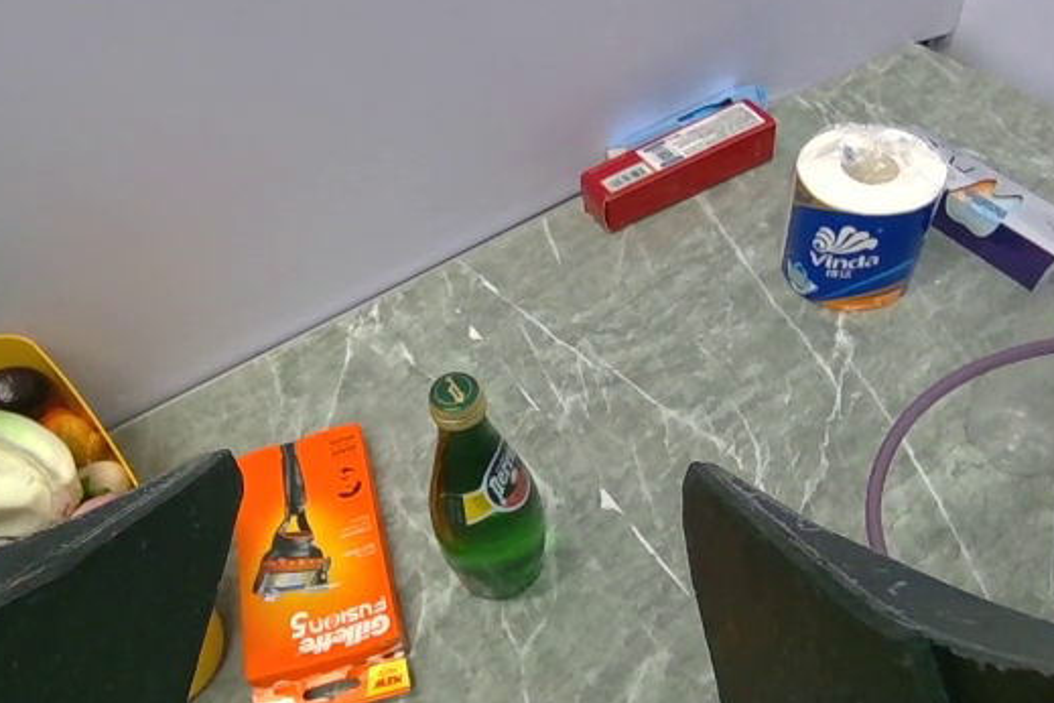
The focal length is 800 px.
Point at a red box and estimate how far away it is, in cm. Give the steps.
Location: (705, 153)
Edges: (585, 207), (774, 122)
Size in pixels = √((774 − 585)² + (207 − 122)²) = 207 px
Actual size ≈ 19.2 cm
Depth = focal length × actual size ÷ size in pixels = 800 × 19.2 ÷ 207 = 74.2 cm
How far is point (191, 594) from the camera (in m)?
0.13
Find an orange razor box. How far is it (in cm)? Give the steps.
Location: (317, 592)
Edges: (241, 590), (388, 561)
Size in pixels = √((388 − 241)² + (590 − 561)²) = 150 px
Actual size ≈ 10.1 cm
Depth = focal length × actual size ÷ size in pixels = 800 × 10.1 ÷ 150 = 53.9 cm
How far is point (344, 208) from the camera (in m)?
0.66
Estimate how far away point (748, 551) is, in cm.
11.1
